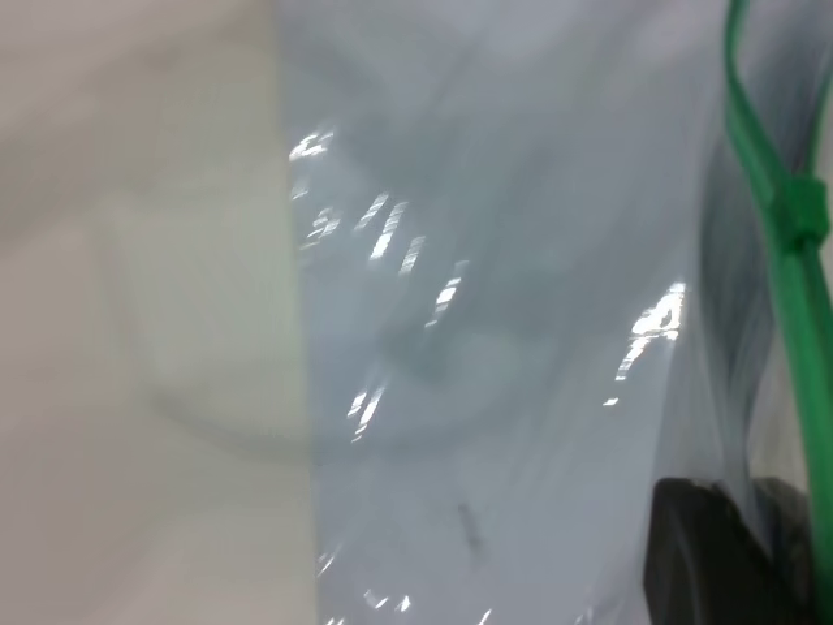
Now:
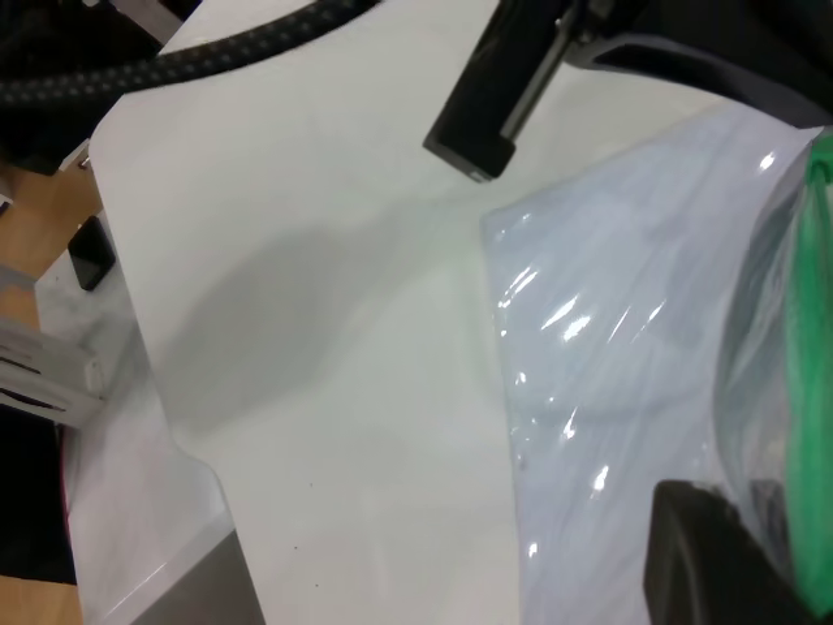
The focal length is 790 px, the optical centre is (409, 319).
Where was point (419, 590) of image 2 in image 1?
[114, 532]
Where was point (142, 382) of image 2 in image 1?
out of view
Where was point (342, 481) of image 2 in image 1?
[17, 410]
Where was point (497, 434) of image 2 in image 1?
[208, 346]
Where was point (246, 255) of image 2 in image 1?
out of view
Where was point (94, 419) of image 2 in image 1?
out of view
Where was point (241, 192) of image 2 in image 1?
out of view
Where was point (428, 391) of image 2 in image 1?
[124, 297]
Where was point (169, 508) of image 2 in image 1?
out of view
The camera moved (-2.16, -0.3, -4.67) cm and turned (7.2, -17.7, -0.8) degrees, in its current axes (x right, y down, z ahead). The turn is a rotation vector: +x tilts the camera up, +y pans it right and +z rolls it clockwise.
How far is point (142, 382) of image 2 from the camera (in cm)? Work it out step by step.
In image 1: out of view, so can't triangulate
Depth by eye ~ 103.4 cm
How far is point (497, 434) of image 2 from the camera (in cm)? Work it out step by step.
In image 1: (208, 346)
Lens distortion: small
With the camera's turn undone = (208, 346) rotated by (-7.2, 17.7, 0.8) degrees = (455, 444)
Shift in x = 455 - 497 = -42 px
Pixels from centre = 455 - 409 = 46 px
Depth = (focal length * move right - pixels from centre * move ahead) / shift = (790 * (-2.16) - 46 * (-4.67)) / (-42) = (-1706.4 - (-214.82)) / (-42) = -1491.58 / (-42) = 35.5 cm
